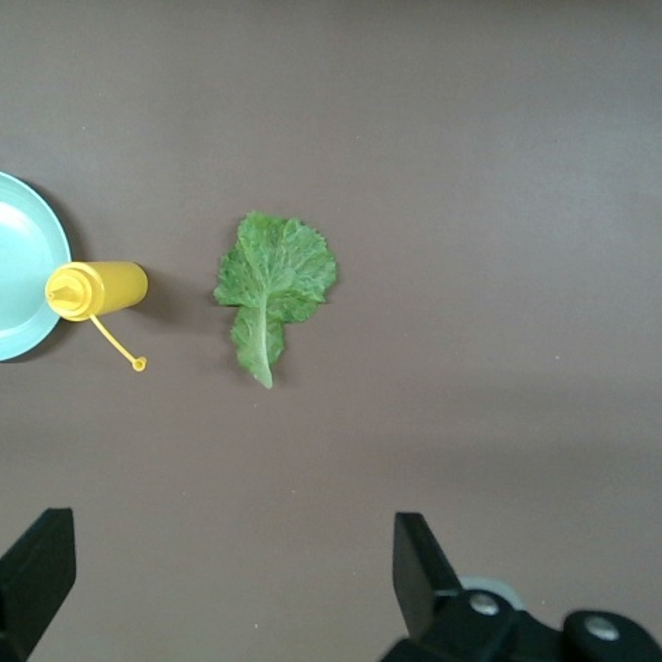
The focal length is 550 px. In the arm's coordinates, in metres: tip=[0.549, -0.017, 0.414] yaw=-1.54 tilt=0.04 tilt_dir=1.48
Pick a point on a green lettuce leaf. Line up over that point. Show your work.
Green lettuce leaf: at (279, 268)
Spot straight below the gripper: (277, 341)
Offset right in the picture ≈ 0.003 m
Offset up in the picture ≈ 0.074 m
Picture right, in the arm's axes = (cos(yaw), sin(yaw)) = (cos(-1.54), sin(-1.54)) = (0.031, -1.000)
Picture up, in the arm's axes = (-sin(yaw), cos(yaw)) = (1.000, 0.031)
Move = offset right × picture right + offset up × picture up = 0.003 × (0.031, -1.000) + 0.074 × (1.000, 0.031) = (0.074, -0.001) m
Goal = tip + move = (0.549, -0.017) + (0.074, -0.001) = (0.623, -0.018) m
Distance to move = √(0.074² + (-0.001)²) = 0.074 m
Lined up before the move (within 0.02 m)? 0.074 ≥ 0.02, so no
